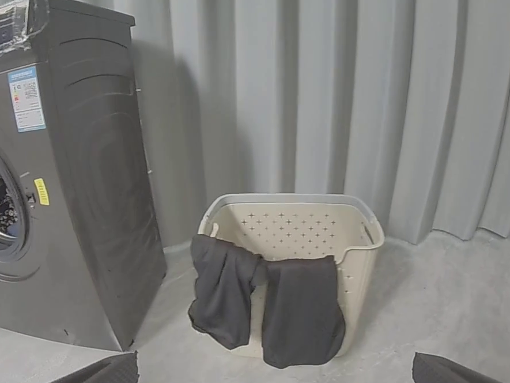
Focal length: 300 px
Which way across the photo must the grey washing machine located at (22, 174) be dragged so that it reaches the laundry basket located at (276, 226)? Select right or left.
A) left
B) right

B)

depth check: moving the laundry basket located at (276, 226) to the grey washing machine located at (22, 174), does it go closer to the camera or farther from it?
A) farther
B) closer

B)

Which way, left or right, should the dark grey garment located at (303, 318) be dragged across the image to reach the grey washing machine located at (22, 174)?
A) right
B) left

B)

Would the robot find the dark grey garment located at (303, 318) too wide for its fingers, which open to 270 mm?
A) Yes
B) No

B)

